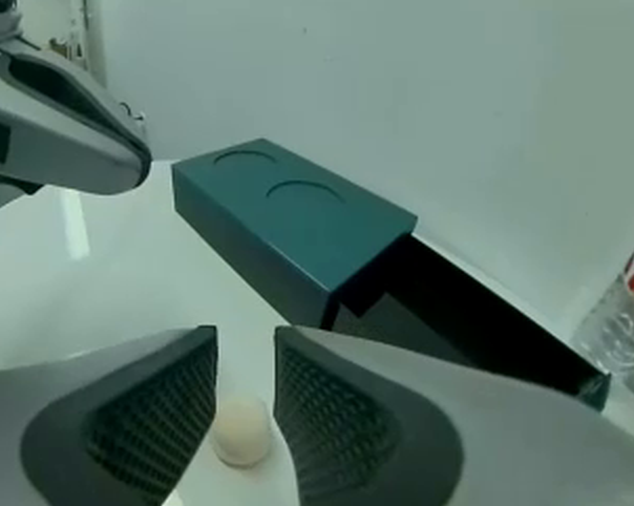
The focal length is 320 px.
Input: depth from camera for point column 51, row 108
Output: 3.7 inches
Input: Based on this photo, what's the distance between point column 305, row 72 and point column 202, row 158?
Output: 9.8 inches
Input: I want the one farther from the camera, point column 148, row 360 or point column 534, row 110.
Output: Point column 534, row 110
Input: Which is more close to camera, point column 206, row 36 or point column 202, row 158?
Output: Point column 202, row 158
